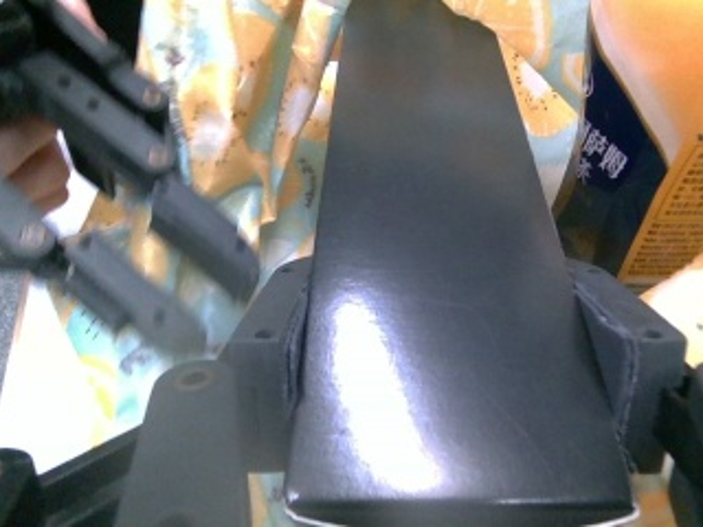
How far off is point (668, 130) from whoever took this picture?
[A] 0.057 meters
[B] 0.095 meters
B
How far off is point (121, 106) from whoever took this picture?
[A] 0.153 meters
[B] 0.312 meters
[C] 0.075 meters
A
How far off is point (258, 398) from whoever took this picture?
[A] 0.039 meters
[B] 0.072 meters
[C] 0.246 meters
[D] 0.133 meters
B
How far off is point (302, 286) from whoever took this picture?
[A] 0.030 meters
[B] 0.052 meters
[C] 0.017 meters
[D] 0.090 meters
D
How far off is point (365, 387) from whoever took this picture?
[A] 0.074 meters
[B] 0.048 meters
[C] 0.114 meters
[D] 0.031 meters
A
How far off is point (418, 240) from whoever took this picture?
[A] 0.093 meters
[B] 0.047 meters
A
